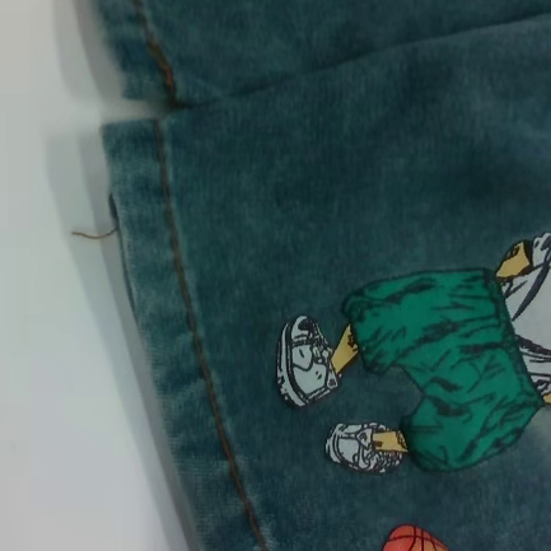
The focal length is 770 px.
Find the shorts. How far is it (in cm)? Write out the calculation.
Position in the image: (439, 326)
Opposite edges: (412, 275), (482, 460)
Size in pixels = √((482 − 412)² + (460 − 275)²) = 198 px
Actual size ≈ 5.9 cm
Distance = focal length × actual size ÷ size in pixels = 770 × 5.9 ÷ 198 = 22.9 cm
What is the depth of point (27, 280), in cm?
19.9
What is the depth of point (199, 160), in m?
0.217
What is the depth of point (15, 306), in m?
0.197
